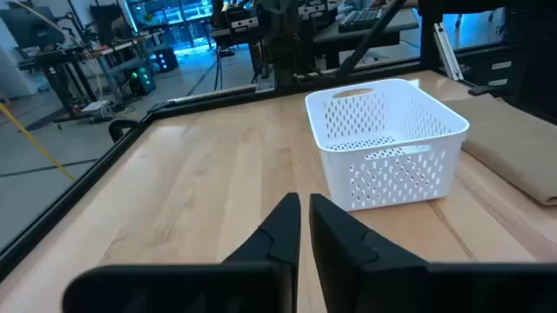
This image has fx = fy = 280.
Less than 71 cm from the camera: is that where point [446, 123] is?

yes

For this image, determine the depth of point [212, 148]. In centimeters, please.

53.2 cm

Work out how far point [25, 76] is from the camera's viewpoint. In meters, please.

4.283 m

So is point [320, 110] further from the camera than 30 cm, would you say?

yes

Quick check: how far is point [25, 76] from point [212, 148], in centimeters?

548.0 cm

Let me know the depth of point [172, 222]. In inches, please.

14.3 in

